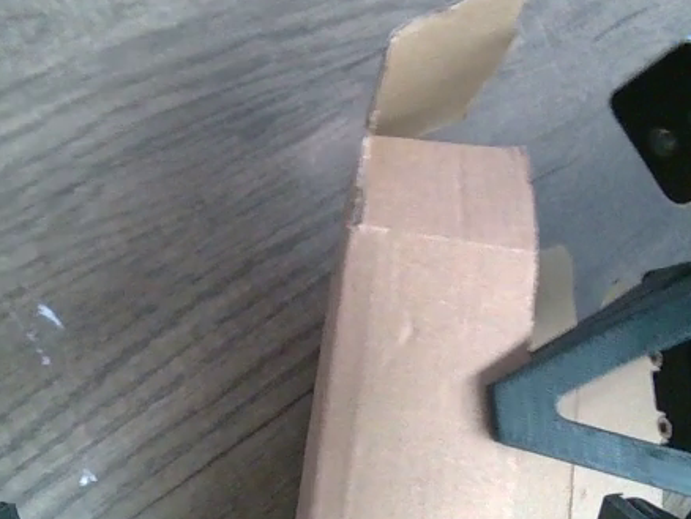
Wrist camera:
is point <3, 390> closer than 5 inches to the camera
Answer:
no
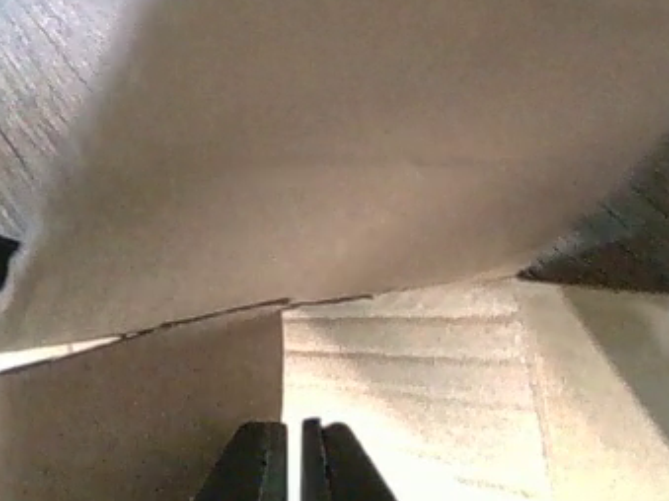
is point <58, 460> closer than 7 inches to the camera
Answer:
yes
